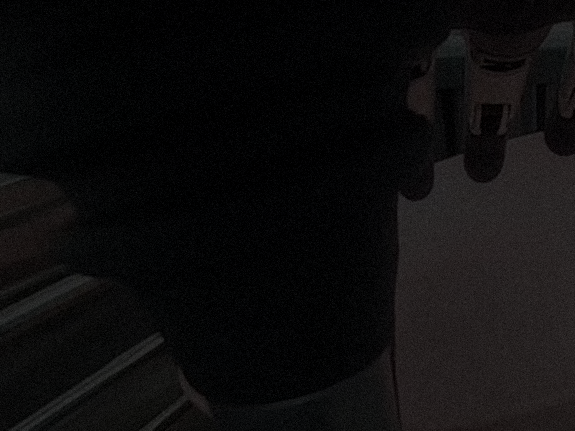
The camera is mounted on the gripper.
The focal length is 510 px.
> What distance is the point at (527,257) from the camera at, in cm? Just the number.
19.9
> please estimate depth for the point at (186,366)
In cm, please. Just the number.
6.5
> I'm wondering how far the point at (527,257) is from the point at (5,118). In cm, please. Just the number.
19.2
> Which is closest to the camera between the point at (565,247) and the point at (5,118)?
point at (5,118)
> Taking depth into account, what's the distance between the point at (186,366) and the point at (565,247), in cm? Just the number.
17.8
